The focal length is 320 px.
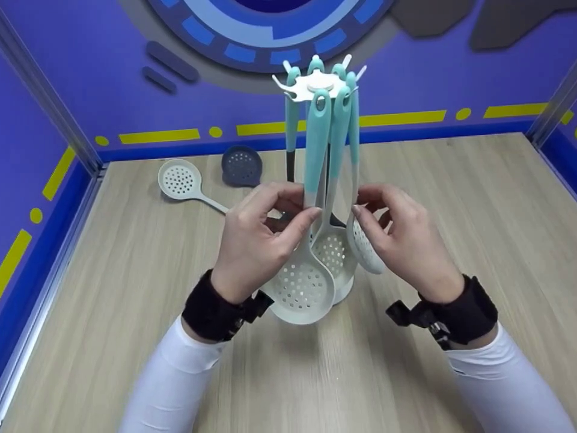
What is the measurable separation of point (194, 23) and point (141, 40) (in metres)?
0.118

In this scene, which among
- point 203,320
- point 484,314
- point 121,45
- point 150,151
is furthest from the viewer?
point 150,151

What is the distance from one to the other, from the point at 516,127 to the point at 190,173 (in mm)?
852

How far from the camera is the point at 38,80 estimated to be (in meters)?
0.657

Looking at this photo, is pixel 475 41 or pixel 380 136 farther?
pixel 380 136

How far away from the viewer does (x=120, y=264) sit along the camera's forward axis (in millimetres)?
663

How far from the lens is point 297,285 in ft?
1.505

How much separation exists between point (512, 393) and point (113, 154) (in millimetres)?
965

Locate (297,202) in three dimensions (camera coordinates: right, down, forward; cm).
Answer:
(1.0, -1.6, 37.3)

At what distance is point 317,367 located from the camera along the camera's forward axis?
54.0 cm

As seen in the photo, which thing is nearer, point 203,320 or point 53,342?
point 203,320

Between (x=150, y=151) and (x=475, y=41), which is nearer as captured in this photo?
(x=475, y=41)

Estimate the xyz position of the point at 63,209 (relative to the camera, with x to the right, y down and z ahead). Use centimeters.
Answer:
(-56.5, -1.8, 76.0)

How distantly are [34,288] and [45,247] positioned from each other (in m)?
0.094

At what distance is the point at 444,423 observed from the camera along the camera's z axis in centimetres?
49.0

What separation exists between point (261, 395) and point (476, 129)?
0.828 meters

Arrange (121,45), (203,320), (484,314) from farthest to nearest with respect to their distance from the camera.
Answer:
(121,45) → (484,314) → (203,320)

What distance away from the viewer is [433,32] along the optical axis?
2.197 feet

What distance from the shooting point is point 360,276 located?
2.078 ft

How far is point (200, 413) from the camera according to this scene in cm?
49.6

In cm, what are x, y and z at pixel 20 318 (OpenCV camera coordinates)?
(-56.4, 21.5, 63.3)

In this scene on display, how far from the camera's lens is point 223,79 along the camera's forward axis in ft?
2.349

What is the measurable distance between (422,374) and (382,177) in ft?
1.430
